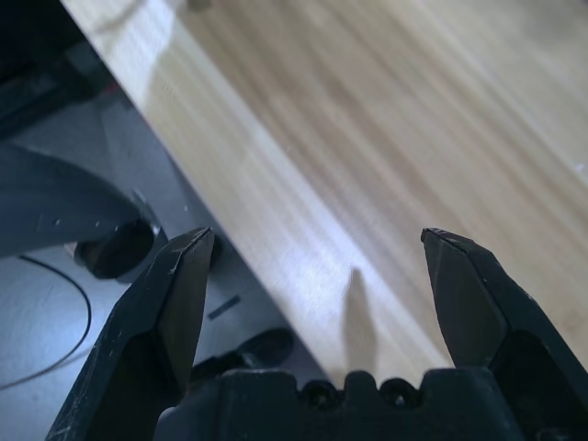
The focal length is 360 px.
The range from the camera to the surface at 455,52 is 23 cm.
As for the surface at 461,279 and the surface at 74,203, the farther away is the surface at 74,203.
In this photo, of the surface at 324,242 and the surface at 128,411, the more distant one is the surface at 324,242.
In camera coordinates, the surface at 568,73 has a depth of 23 cm.
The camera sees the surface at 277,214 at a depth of 19 cm.
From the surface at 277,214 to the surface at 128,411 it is 13 cm.
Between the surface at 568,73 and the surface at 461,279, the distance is 21 cm.
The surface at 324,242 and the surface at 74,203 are 27 cm apart.
